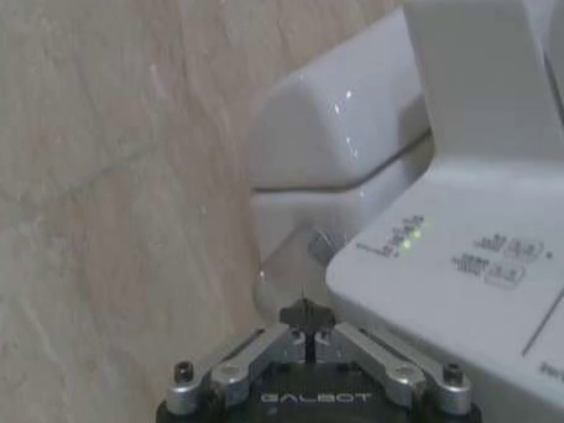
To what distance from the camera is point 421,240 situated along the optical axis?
172 millimetres

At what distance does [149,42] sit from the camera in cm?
34.6

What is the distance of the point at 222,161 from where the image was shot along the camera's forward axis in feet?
1.22

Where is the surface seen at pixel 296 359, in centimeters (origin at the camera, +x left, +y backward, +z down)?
(-0.5, -14.5, 4.0)

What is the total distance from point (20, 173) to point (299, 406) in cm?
27.8

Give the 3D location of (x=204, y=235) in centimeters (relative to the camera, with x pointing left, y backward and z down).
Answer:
(6.9, -36.0, 1.6)

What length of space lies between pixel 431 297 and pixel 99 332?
10.49 inches

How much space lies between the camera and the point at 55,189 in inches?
12.12

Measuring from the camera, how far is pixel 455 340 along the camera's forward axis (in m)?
0.13

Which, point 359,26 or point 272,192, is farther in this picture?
point 359,26

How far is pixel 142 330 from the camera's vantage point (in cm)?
33.1

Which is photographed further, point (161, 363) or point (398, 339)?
point (161, 363)

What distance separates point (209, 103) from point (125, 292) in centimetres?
14.5

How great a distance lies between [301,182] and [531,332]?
0.592 feet

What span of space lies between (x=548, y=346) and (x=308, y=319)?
0.08 m

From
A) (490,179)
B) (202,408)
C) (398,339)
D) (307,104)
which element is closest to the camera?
(202,408)

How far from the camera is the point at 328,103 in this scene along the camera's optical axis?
241mm

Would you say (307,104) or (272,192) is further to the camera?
(272,192)

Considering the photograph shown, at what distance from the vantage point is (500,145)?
0.18 meters

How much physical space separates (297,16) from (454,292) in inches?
13.13

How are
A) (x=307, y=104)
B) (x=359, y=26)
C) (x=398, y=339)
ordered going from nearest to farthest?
(x=398, y=339)
(x=307, y=104)
(x=359, y=26)

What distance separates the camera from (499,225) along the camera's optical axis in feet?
0.52

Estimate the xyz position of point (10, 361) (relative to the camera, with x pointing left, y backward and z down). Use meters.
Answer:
(0.194, -0.289, 0.080)
